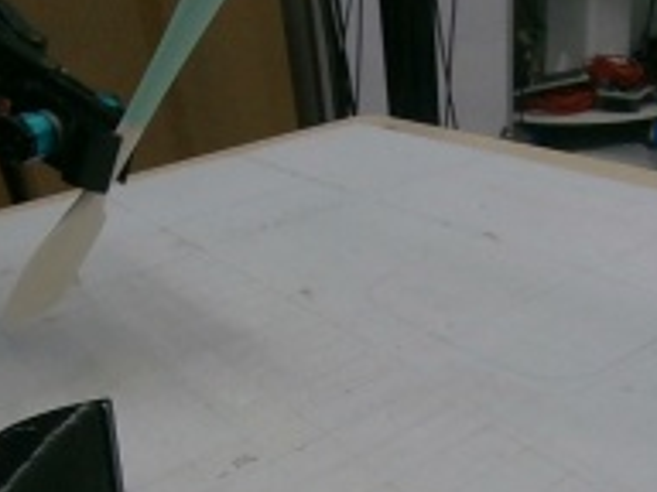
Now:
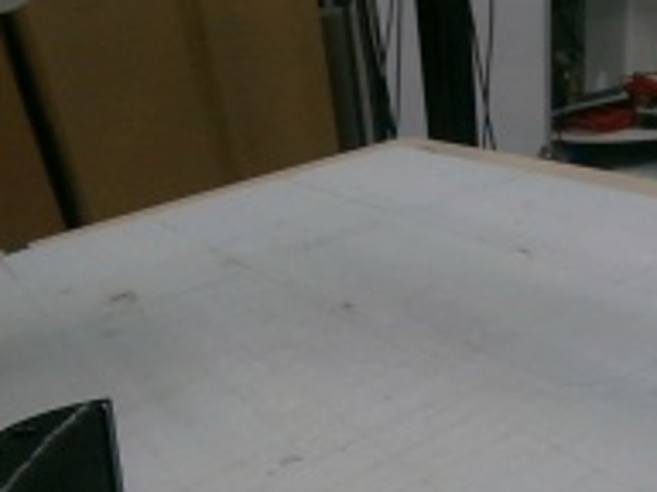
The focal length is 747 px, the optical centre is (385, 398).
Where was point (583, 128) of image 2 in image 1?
[544, 109]
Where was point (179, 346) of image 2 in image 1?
[126, 333]
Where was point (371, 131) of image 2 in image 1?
[331, 107]
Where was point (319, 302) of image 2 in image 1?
[277, 287]
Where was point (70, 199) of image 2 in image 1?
[16, 172]
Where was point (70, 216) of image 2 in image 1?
[16, 190]
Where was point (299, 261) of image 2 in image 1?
[255, 243]
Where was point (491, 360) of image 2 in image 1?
[457, 352]
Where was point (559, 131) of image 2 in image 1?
[521, 112]
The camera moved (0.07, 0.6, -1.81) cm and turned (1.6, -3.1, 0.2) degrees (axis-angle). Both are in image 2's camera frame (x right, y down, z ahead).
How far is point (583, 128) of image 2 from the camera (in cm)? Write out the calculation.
Match in image 1: (544, 109)
Lens distortion: small
Without the rotation = (544, 109) rotated by (-1.6, 3.1, -0.2) degrees = (584, 129)
Shift in x = 584 − 583 = 1 px, too small to triangulate
Depth ≈ 279.6 cm
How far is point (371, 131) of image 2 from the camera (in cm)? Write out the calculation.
Match in image 1: (331, 107)
Lens distortion: small
Without the rotation = (331, 107) rotated by (-1.6, 3.1, -0.2) degrees = (371, 132)
Shift in y = 132 − 131 = 1 px, too small to triangulate
Depth ≈ 206.8 cm
